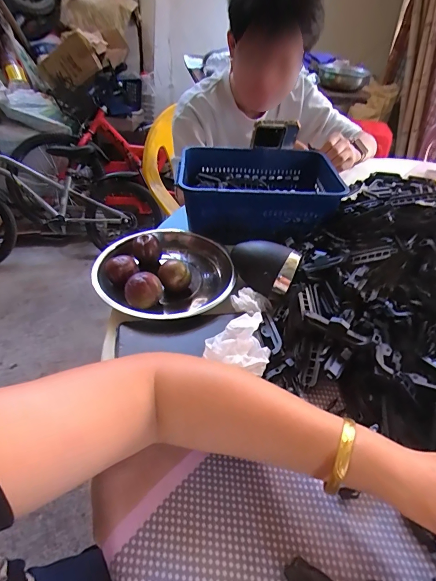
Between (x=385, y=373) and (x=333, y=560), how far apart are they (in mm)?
158

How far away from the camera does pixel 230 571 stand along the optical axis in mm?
251

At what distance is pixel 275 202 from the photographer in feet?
1.664

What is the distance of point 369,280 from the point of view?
0.425 m

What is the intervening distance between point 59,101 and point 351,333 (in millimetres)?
1637

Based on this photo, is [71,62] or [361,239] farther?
[71,62]

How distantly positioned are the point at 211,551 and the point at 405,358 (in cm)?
25.9

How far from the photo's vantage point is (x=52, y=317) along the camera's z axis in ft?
4.778

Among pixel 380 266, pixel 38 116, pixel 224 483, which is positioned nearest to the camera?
pixel 224 483

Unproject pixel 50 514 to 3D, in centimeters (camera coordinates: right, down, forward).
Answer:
(-43.5, 58.4, 90.9)

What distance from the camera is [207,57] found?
82.14 inches

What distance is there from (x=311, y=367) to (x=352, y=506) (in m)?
0.129

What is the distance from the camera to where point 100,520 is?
27.3cm

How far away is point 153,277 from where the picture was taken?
438mm

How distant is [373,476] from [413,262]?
0.277m

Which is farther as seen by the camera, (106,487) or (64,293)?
(64,293)

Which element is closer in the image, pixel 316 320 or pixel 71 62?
pixel 316 320

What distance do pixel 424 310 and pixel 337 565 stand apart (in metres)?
0.261

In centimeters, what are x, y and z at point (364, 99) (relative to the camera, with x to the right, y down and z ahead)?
(75.7, -98.9, 180.6)

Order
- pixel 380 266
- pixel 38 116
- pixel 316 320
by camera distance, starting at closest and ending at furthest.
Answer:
pixel 316 320 < pixel 380 266 < pixel 38 116

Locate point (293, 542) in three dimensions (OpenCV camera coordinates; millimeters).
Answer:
(58, 193, 267)

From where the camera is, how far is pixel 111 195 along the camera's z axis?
5.766 ft

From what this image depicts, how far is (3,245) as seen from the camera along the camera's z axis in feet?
5.157
